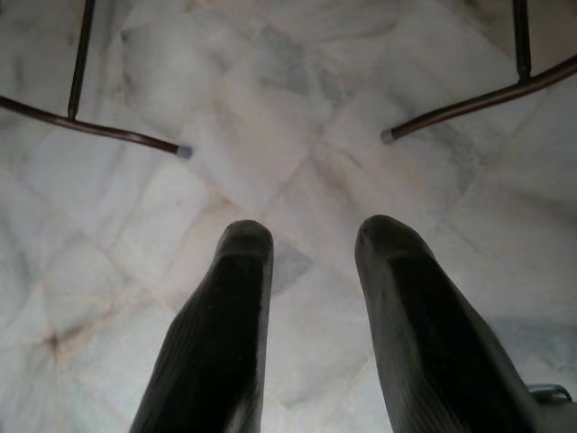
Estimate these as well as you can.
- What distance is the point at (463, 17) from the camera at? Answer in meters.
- The point at (463, 17) sits about 0.76 meters away.
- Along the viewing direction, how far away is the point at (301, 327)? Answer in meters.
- It's about 0.67 meters away.
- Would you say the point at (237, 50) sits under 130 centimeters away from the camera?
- yes
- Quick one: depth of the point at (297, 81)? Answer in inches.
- Its depth is about 31 inches.
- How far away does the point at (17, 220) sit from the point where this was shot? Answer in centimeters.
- I'd say 88 centimeters.
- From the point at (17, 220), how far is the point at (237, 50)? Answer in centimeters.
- About 66 centimeters.
